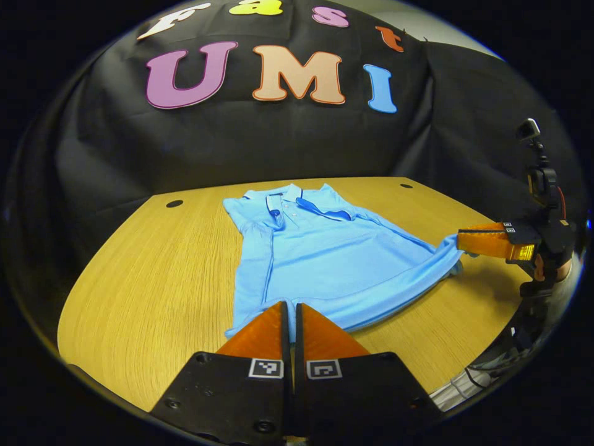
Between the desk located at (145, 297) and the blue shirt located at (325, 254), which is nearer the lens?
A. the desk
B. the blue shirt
A

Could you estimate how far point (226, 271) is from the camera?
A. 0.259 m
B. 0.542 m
A

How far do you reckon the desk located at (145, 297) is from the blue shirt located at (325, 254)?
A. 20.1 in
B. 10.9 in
B

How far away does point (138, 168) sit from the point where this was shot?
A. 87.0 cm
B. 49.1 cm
B

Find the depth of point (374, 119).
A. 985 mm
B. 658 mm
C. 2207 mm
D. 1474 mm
B

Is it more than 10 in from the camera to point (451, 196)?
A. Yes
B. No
A

